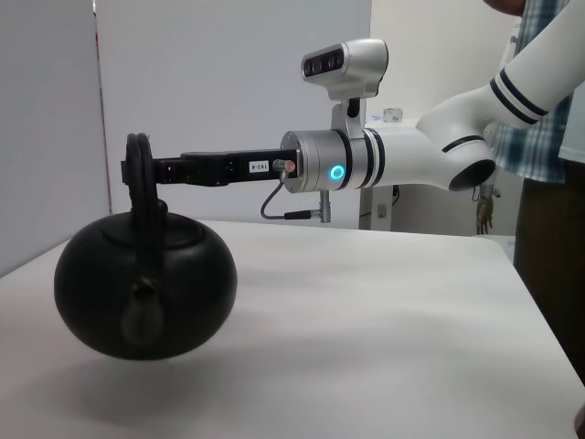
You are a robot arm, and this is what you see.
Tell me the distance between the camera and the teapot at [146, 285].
approximately 366 mm
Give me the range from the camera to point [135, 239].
approximately 384 mm
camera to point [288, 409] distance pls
approximately 412 mm
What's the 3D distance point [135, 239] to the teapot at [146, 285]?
approximately 37 mm
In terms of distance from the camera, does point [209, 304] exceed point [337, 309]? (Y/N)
N
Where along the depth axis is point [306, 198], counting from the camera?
approximately 850 mm
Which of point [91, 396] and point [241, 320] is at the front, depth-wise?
point [91, 396]
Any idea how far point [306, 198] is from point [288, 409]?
approximately 472 mm
